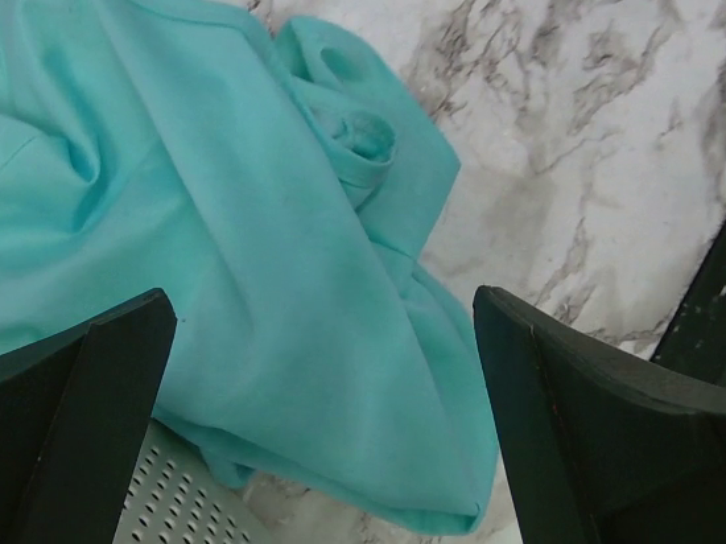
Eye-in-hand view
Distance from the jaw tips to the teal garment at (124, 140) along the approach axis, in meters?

Approx. 0.115m

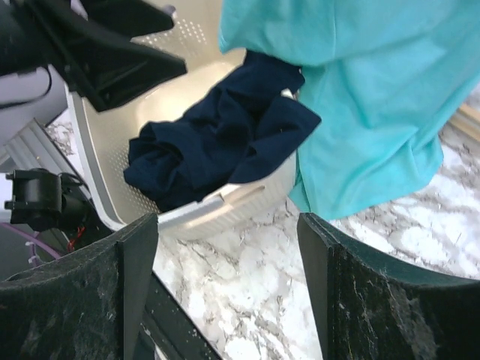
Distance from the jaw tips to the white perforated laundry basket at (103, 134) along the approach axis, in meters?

Approx. 0.263m

